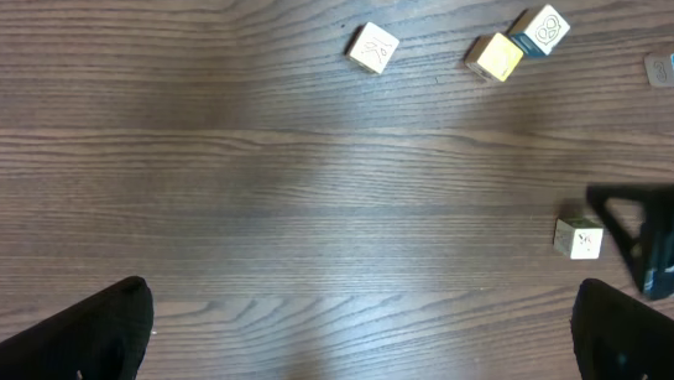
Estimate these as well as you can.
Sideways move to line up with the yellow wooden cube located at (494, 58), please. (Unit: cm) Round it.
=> Right by 11 cm
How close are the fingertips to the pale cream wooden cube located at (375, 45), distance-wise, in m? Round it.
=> About 0.25 m
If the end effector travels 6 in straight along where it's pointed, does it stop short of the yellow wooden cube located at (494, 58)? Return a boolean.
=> True
